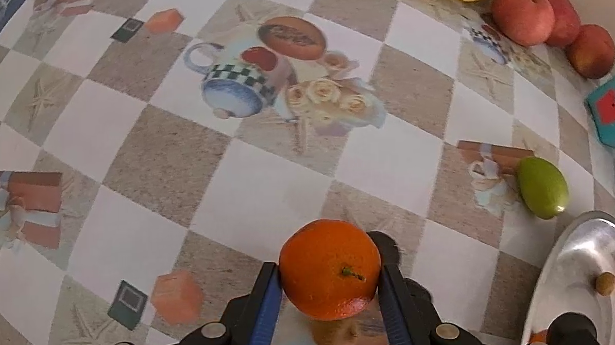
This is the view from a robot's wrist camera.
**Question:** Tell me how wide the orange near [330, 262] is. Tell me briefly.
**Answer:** I'd put it at 3.6 cm.

